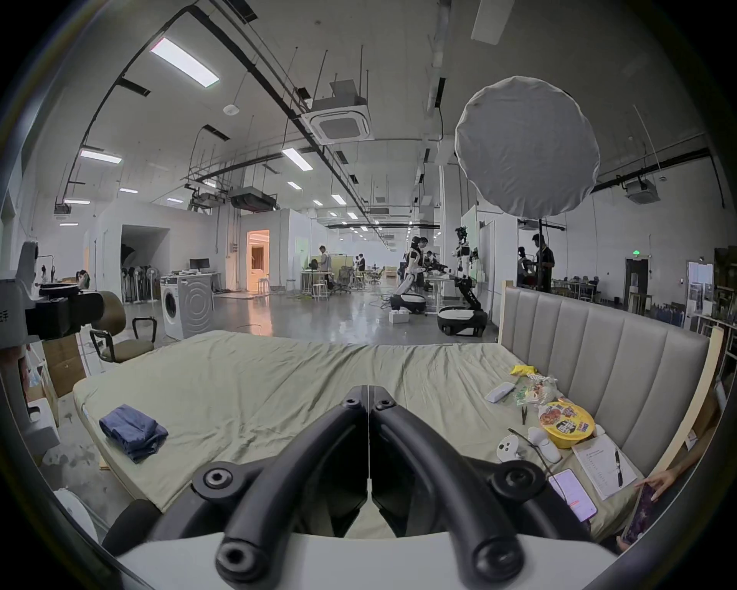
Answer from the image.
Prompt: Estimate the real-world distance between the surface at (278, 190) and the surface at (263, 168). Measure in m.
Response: approx. 1.038 m

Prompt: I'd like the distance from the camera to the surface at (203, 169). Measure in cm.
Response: approx. 546.1 cm

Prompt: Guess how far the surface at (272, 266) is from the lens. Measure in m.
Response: approx. 7.099 m

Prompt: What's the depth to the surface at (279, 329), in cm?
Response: approx. 323.5 cm

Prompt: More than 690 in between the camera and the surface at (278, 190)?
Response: no

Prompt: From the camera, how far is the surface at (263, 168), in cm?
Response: approx. 625.7 cm

